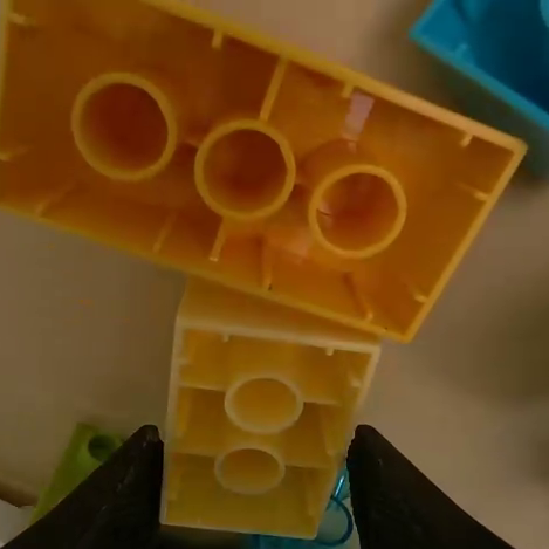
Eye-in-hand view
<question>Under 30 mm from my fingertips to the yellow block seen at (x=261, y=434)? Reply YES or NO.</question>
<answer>YES.</answer>
